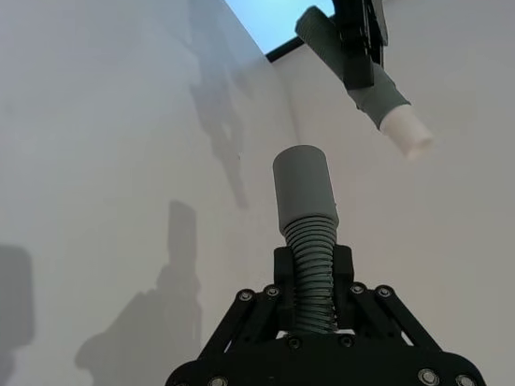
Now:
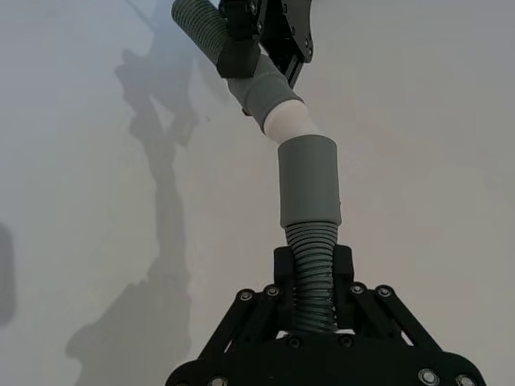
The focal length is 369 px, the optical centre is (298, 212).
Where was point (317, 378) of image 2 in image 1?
on the gripper
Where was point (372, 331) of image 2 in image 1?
on the gripper
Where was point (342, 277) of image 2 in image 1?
on the gripper
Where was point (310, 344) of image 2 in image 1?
on the gripper
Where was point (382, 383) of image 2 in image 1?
on the gripper
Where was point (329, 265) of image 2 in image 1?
on the gripper
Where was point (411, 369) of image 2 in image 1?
on the gripper
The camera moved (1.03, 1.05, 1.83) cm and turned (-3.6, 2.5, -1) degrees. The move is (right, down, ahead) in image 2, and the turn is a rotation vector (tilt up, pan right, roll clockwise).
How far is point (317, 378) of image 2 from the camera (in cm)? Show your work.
In image 1: it moves with the camera, so can't triangulate
Depth by eye ≈ 10.8 cm
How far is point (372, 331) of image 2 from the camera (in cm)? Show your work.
In image 1: it moves with the camera, so can't triangulate
Depth by eye ≈ 14.2 cm
